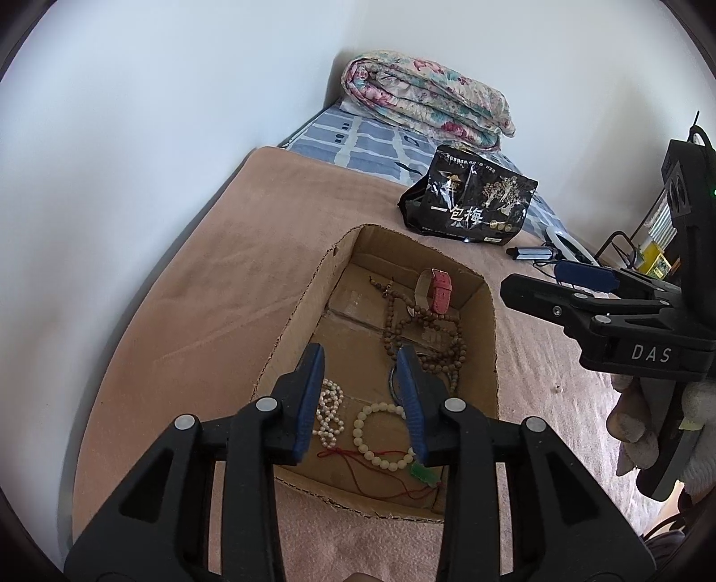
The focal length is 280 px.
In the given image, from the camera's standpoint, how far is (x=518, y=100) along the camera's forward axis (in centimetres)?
115.0

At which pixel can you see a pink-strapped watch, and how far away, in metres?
(436, 290), 0.264 metres

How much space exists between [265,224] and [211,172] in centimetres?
12.0

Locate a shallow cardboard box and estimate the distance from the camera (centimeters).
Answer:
[296,313], 20.2 centimeters

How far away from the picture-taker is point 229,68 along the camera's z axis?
0.255 m

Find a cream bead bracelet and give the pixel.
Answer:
[381,437]

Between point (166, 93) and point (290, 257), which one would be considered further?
point (290, 257)

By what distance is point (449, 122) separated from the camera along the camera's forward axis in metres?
0.948

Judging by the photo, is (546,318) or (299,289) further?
(299,289)

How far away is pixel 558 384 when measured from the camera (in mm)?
299

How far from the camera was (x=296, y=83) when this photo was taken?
53.8 centimetres

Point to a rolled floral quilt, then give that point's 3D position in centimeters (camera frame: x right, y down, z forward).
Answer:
[425,98], at (26.2, -72.0, 88.8)

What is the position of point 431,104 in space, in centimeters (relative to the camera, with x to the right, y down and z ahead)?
(28.7, -70.2, 90.1)

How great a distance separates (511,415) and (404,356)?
0.245 meters

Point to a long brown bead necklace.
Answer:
(430,326)

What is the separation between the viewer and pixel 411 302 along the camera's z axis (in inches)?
12.42

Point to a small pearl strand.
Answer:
(329, 412)

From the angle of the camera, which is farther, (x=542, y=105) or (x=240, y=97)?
(x=542, y=105)

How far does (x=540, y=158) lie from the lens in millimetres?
1378

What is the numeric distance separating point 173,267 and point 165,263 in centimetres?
4.3

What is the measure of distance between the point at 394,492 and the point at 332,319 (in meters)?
0.176

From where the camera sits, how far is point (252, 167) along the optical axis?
420 millimetres

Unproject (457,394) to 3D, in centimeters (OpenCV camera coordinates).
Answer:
(9.9, 11.2, 24.8)
